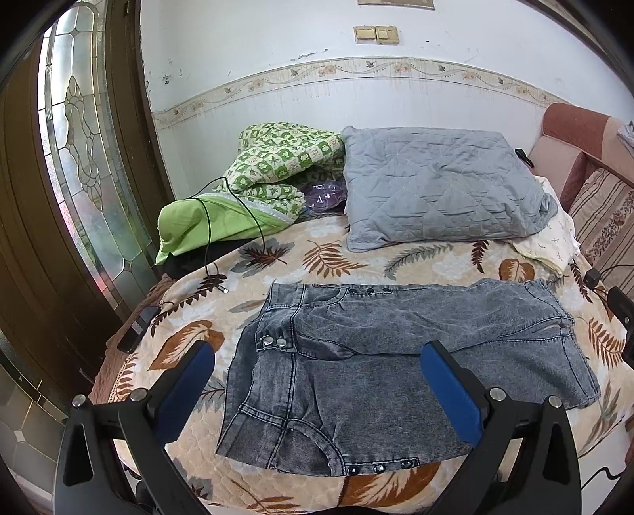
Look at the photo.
Prompt: Which one's nearer, the leaf-print bed cover at pixel <333, 258> or pixel <407, 102>?
Response: The leaf-print bed cover at pixel <333, 258>.

Prompt: What is the depth value of the gray pants at pixel <400, 369>?
Response: About 31.1 cm.

Prompt: Does pixel <433, 91> or pixel <213, 166> sit farther from the camera?
Response: Pixel <213, 166>.

